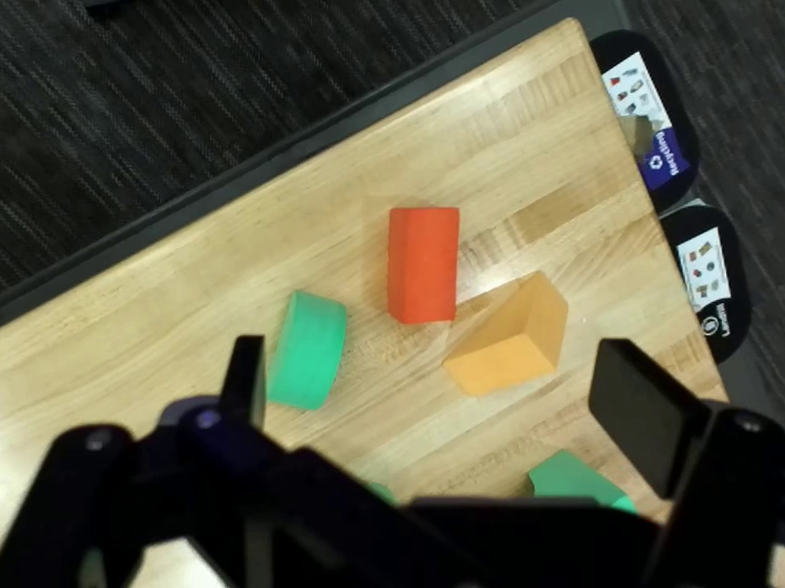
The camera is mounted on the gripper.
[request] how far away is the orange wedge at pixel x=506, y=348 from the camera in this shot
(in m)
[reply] Approximately 0.406 m.
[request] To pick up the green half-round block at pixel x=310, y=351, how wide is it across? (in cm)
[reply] Approximately 4.3 cm.
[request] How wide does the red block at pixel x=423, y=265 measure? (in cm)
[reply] Approximately 4.7 cm.
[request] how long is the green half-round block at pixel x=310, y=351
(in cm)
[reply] Approximately 7.6 cm.
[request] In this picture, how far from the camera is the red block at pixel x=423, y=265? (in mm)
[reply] Approximately 386 mm.
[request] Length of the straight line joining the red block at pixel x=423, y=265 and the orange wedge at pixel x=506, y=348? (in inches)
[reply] Approximately 3.3 in.
